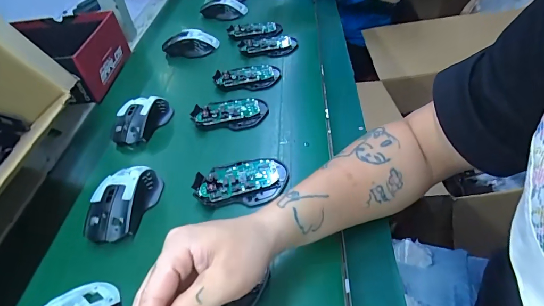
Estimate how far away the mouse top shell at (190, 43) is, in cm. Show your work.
Edge pixels: (162, 44), (220, 44)
Actual size ~ 11.7 cm
Apparent size = 220 - 162 = 58 px
Focal length ~ 330 px
Depth = focal length * actual size / apparent size = 330 * 11.7 / 58 = 66.6 cm
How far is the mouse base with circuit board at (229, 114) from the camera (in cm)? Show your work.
Edge pixels: (191, 119), (269, 109)
Actual size ~ 12.2 cm
Apparent size = sqrt((269 - 191)**2 + (119 - 109)**2) = 79 px
Depth = focal length * actual size / apparent size = 330 * 12.2 / 79 = 51.0 cm
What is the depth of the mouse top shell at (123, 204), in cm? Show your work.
Edge pixels: (147, 166), (92, 242)
Actual size ~ 11.2 cm
Apparent size = sqrt((147 - 92)**2 + (242 - 166)**2) = 94 px
Depth = focal length * actual size / apparent size = 330 * 11.2 / 94 = 39.3 cm
